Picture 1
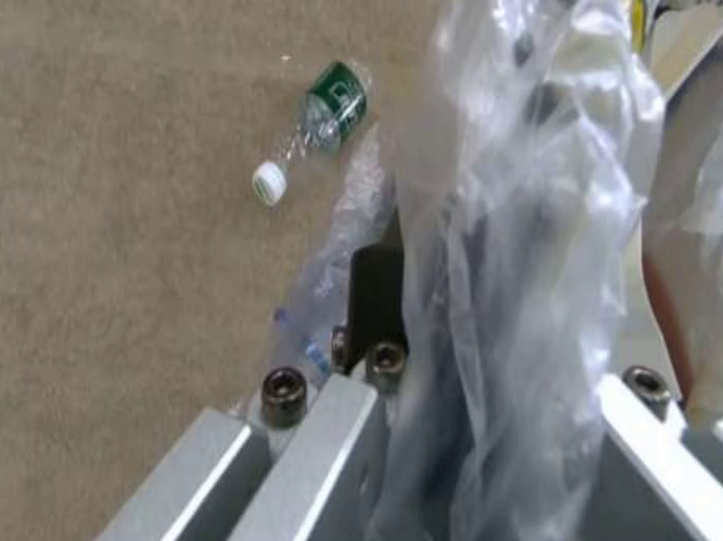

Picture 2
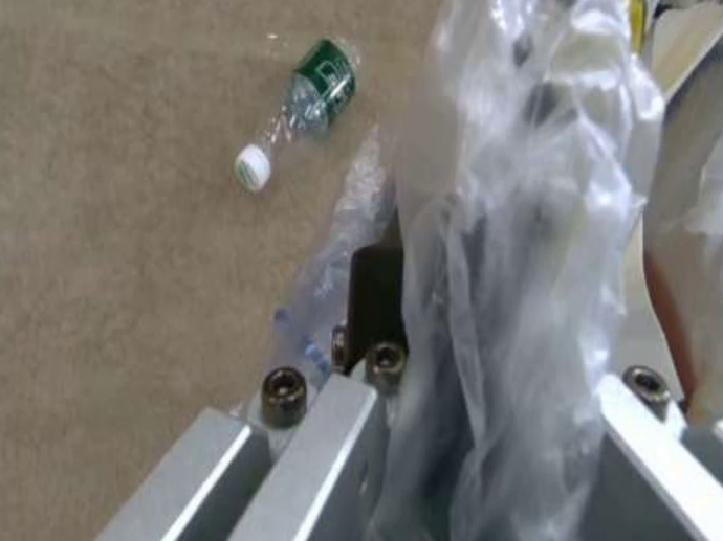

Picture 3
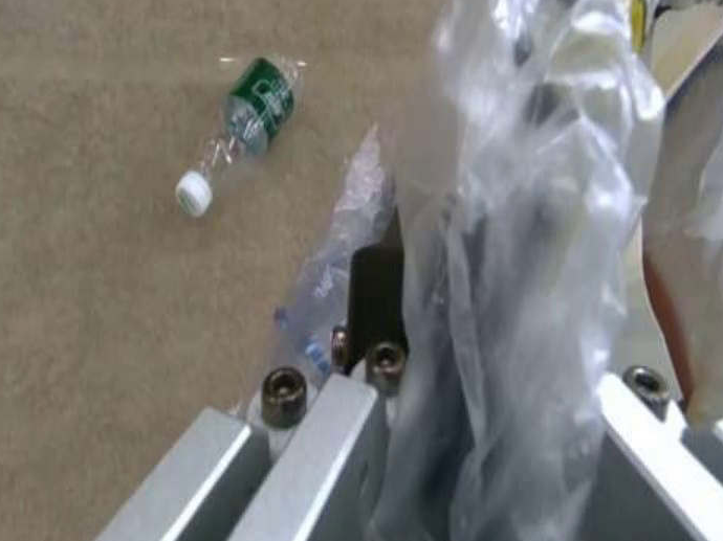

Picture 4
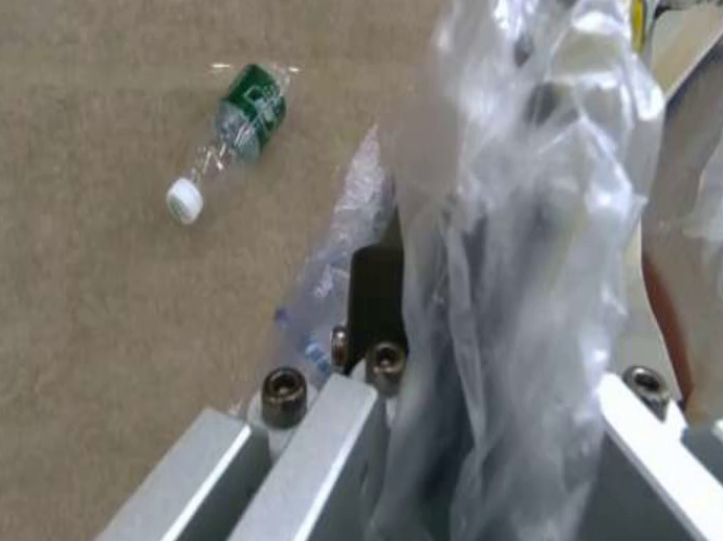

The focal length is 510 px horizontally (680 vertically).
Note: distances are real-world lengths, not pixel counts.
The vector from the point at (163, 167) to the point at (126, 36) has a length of 11.8 cm.
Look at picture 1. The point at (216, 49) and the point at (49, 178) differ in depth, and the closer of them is the point at (49, 178).
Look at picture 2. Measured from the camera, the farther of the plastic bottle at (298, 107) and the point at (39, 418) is the plastic bottle at (298, 107).
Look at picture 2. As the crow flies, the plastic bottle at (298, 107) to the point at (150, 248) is 17.9 cm.
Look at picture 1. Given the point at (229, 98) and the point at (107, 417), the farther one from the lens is the point at (229, 98).
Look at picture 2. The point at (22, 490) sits 37.6 cm from the camera.
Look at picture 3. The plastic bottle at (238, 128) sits 53.6 cm from the camera.
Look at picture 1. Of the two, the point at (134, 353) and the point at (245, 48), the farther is the point at (245, 48).
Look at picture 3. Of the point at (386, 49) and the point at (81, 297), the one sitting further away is the point at (386, 49).
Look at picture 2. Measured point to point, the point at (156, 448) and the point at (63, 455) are 6.4 cm apart.
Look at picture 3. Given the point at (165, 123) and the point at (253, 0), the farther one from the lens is the point at (253, 0).
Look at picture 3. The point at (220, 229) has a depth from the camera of 51.4 cm.
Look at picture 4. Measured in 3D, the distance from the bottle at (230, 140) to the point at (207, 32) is 11.0 cm.
